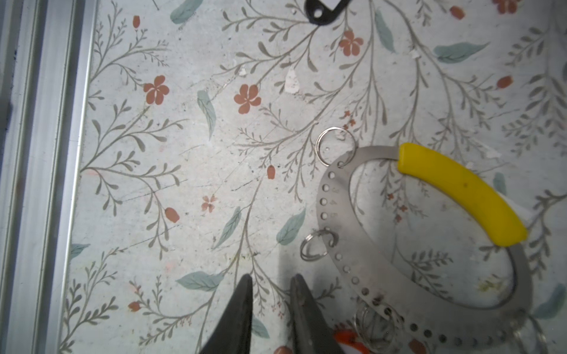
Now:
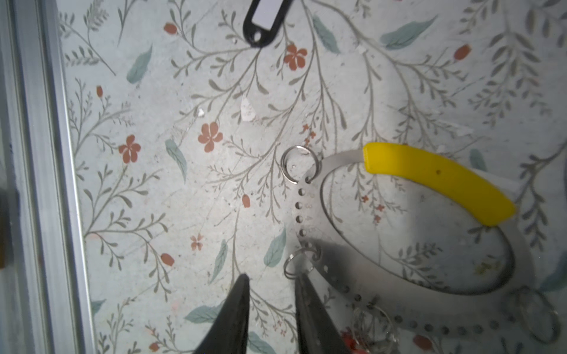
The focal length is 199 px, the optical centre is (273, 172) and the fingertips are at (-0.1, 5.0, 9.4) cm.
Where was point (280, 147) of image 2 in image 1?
[317, 126]
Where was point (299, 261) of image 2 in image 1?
[314, 244]
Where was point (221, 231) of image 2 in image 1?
[238, 197]
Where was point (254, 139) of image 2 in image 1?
[293, 112]
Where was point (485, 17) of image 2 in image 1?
[529, 56]
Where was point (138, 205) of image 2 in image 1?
[152, 150]
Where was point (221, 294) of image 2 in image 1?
[224, 263]
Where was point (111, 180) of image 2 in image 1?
[127, 117]
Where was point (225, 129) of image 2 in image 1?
[264, 95]
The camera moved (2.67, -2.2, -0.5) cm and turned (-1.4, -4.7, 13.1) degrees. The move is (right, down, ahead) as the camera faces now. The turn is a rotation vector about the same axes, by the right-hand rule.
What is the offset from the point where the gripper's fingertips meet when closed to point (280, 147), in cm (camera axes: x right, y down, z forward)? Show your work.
In image 1: (317, 126)
Lens distortion: small
Without the rotation = (317, 126) rotated by (1.4, 4.7, -13.1) degrees = (322, 109)
Disparity in x = 322 − 280 = 42 px
Pixels from centre = 322 − 273 = 49 px
Depth = (focal length × move right − pixels from centre × move ahead) / disparity = (199 × 2.67 − 49 × (-0.5)) / 42 = (531.33 − (-24.5)) / 42 = 555.83 / 42 = 13.2 cm
Right of the camera = (x − centre x) × depth / focal length = (280 − 273) × 13.2 / 199 = 0.5 cm
Down from the camera = (y − centre y) × depth / focal length = (147 − 172) × 13.2 / 199 = -1.7 cm
Offset = (right, down, depth) − fingertips = (0.5, -1.7, 13.2) − (-0.1, 5.0, 9.4) = (0.6, -6.7, 3.8) cm
Between the fingers? no
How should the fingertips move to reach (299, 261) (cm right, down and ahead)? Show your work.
In image 1: (314, 244)
Lens distortion: small
Without the rotation = (314, 244) rotated by (1.4, 4.7, -13.1) degrees = (346, 227)
Disparity in x = 346 − 299 = 47 px
Pixels from centre = 346 − 273 = 73 px
Depth = (focal length × move right − pixels from centre × move ahead) / disparity = (199 × 2.67 − 73 × (-0.5)) / 47 = (531.33 − (-36.5)) / 47 = 567.83 / 47 = 12.1 cm
Right of the camera ≈ 1.6 cm
Down from the camera ≈ 5.1 cm
Offset = (right, down, depth) − fingertips = (1.6, 5.1, 12.1) − (-0.1, 5.0, 9.4) = (1.7, 0.1, 2.7) cm
Between the fingers? no
